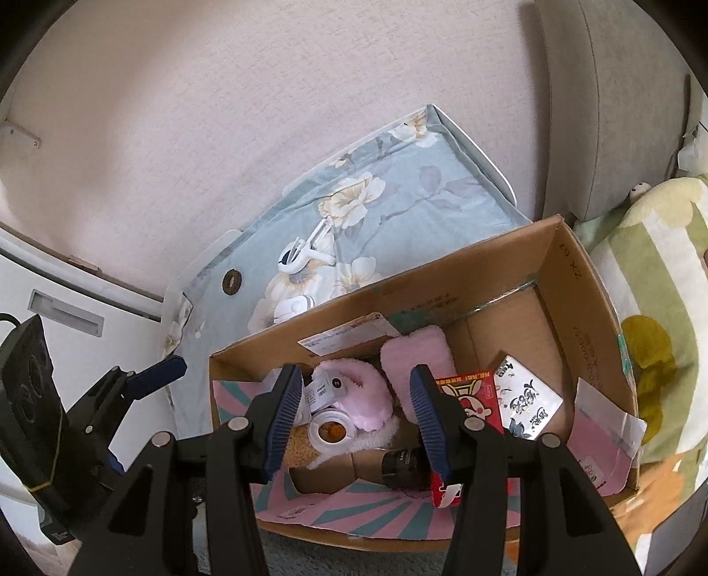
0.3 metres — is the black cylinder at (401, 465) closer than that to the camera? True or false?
true
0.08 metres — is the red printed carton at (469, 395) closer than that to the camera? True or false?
false
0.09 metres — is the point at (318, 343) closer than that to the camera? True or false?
false
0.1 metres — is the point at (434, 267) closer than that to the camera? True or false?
false
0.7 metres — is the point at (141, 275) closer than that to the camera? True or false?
true
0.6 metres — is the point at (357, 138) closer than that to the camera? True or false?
true
